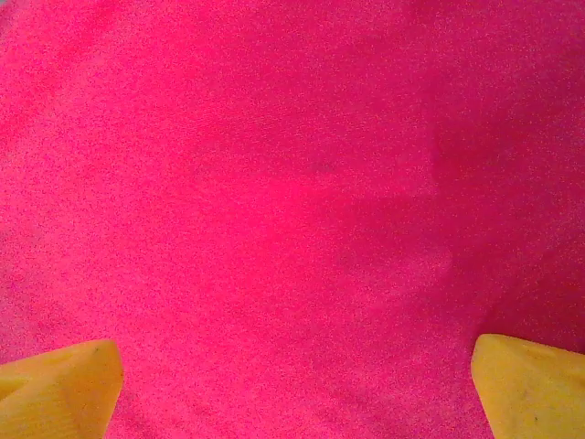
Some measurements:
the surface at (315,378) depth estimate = 13.6 cm.
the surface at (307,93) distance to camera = 12.0 cm.
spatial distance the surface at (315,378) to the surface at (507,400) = 7.1 cm.
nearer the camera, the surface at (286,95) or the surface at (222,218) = The surface at (286,95).
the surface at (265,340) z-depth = 14.2 cm.
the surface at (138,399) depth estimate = 18.7 cm.
